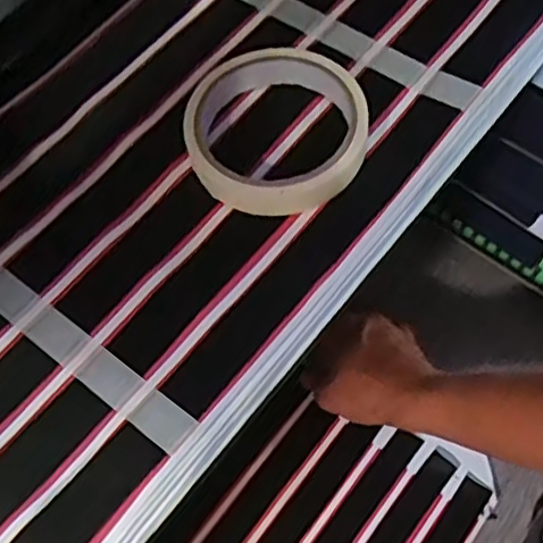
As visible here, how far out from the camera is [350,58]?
1.327ft

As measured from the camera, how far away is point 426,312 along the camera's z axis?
0.679 metres

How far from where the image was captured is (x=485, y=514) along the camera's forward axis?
0.577 meters

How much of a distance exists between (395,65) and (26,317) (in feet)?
0.775

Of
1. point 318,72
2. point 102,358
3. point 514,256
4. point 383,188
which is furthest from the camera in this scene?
point 514,256

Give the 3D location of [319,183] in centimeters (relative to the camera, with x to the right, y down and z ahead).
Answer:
(2.4, -4.3, 35.0)

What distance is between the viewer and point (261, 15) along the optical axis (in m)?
0.427

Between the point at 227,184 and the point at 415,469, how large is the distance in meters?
0.349

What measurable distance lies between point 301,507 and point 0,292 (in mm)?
341

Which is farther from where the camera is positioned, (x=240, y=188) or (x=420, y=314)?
(x=420, y=314)

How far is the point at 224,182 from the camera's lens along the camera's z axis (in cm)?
35.3

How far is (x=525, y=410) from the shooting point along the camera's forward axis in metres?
0.429

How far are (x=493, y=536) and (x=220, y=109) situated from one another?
0.410m

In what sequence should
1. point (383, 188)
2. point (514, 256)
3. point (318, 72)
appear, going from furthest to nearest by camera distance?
point (514, 256) > point (383, 188) > point (318, 72)

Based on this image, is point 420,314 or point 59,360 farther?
point 420,314

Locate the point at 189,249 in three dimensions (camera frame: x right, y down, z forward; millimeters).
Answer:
(-42, -11, 362)

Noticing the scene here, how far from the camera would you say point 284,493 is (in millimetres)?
591

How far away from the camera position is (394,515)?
1.911 ft

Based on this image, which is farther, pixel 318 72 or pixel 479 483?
pixel 479 483

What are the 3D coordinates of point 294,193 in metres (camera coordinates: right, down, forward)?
(0.011, -0.038, 0.351)

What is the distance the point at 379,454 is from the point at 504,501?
0.108 m

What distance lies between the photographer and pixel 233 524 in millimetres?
589

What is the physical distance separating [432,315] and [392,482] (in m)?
0.168
